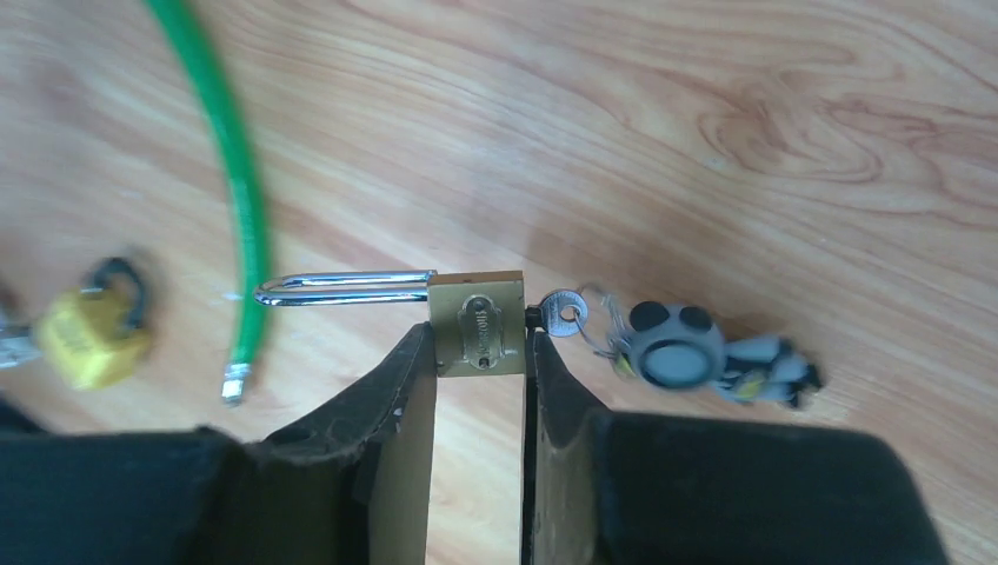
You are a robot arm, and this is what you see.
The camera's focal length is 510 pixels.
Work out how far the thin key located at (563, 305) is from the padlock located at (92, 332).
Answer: It's about 25.1 cm.
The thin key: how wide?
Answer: Around 1.4 cm, I'd say.
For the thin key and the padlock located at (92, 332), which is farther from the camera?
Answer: The padlock.
